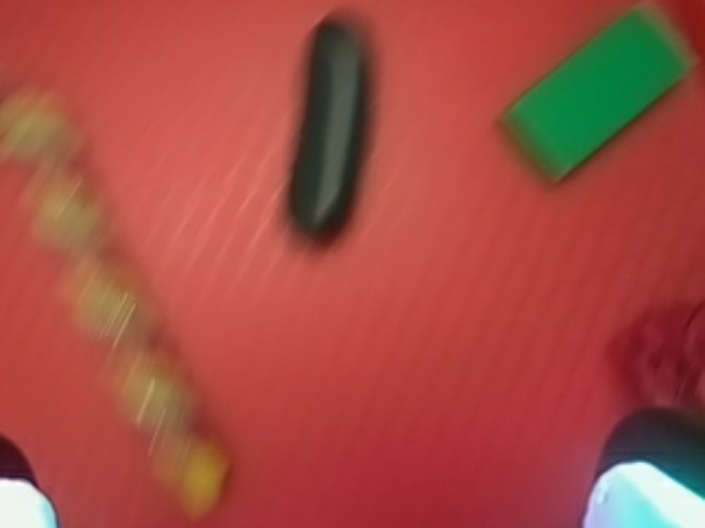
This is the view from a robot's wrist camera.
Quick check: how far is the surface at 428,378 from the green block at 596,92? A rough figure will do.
4 inches
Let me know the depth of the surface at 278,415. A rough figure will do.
10 inches
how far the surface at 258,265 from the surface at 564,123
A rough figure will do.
4 inches
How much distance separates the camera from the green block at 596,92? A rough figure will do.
10 inches
